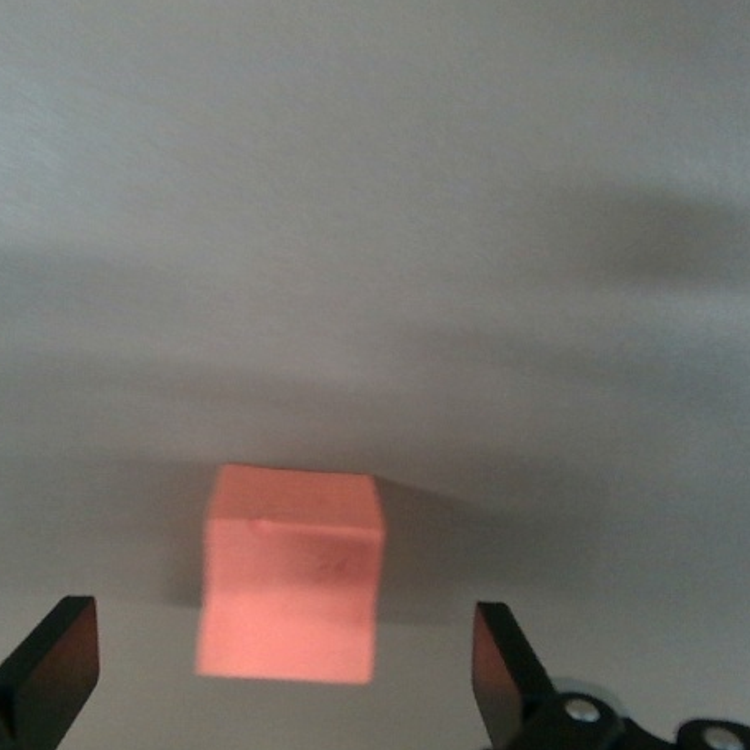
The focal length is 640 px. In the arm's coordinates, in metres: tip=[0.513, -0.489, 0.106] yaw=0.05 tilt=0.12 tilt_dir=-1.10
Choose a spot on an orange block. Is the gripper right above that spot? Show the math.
Orange block: pixel (290, 574)
Spot straight below the gripper: (288, 545)
Gap right in the picture ≈ 0.000 m
Gap up in the picture ≈ -0.011 m
Picture right, in the arm's axes = (cos(yaw), sin(yaw)) = (cos(0.05), sin(0.05)) = (0.999, 0.050)
Picture up, in the arm's axes = (-sin(yaw), cos(yaw)) = (-0.050, 0.999)
Move = gap right · picture right + gap up · picture up = 0.000 · (0.999, 0.050) + (-0.011) · (-0.050, 0.999) = (0.001, -0.011) m
Target = tip + move = (0.513, -0.489) + (0.001, -0.011) = (0.514, -0.500) m
Distance to move = √(0.001² + (-0.011)²) = 0.011 m
Lined up (within 0.02 m)? 0.011 < 0.02, so yes
